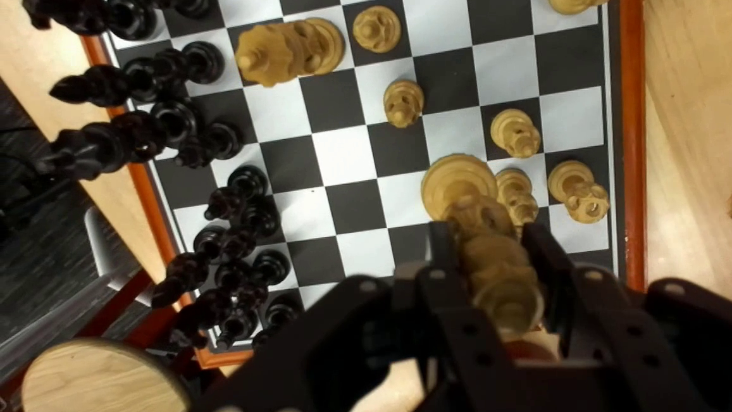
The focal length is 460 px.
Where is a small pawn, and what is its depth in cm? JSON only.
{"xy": [513, 130], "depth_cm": 27.2}
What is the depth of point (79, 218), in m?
1.57
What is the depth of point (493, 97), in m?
0.31
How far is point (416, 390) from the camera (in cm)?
41.8
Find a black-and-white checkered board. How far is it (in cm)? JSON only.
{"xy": [496, 54], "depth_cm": 30.2}
